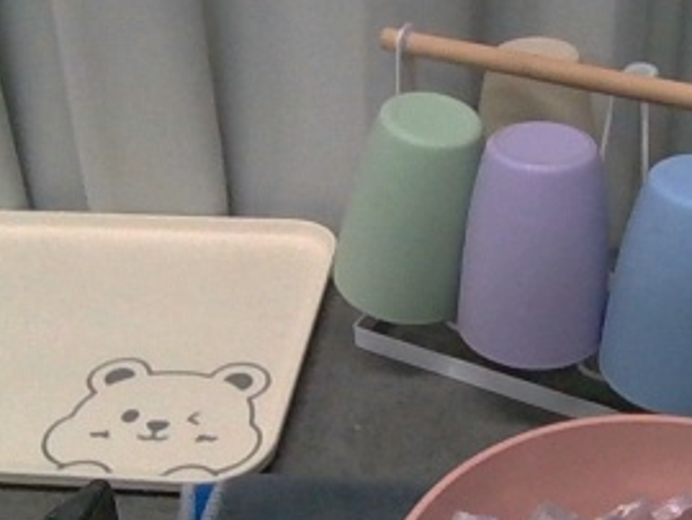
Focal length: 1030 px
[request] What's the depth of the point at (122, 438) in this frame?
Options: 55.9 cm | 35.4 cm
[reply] 55.9 cm
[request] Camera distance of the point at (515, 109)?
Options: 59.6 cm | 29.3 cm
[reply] 59.6 cm
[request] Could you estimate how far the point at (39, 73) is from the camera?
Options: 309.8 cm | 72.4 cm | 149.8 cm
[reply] 72.4 cm
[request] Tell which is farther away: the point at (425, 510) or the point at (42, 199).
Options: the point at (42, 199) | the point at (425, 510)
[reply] the point at (42, 199)
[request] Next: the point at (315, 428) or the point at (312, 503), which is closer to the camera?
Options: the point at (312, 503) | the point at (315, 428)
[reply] the point at (312, 503)
